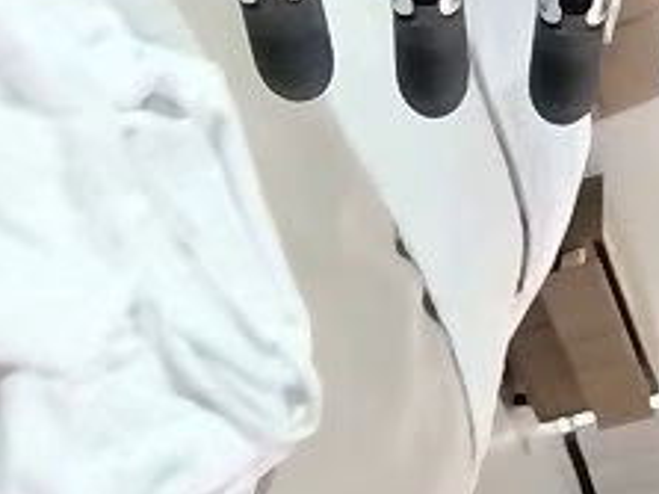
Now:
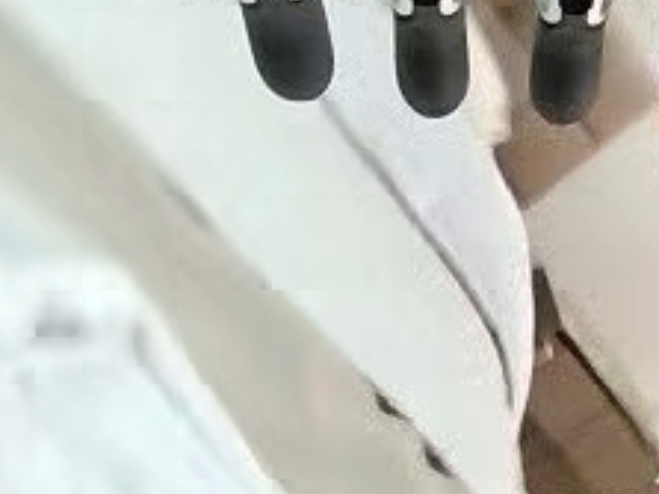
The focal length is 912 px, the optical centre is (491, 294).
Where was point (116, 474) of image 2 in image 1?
[180, 228]
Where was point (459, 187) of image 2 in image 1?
hidden
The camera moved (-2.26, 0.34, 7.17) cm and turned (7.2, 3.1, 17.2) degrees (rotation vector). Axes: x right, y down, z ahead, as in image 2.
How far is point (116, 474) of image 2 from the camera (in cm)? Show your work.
Same point in image 1: (180, 228)
Lens distortion: small
Corrected for the turn = (180, 228) rotated by (-7.2, -3.1, -17.2) degrees = (134, 446)
Disparity in y = 446 − 474 = -28 px
Pixels from centre = 446 − 294 = 152 px
Depth = (focal length × move down − pixels from centre × move ahead) ÷ disparity = (912 × 0.34 − 152 × 7.17) ÷ (-28) = (310.08 − 1089.84) ÷ (-28) = -779.76 ÷ (-28) = 27.8 cm
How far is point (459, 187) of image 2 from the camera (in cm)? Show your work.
Same point in image 1: hidden, so can't triangulate
Depth by eye ≈ 101.2 cm
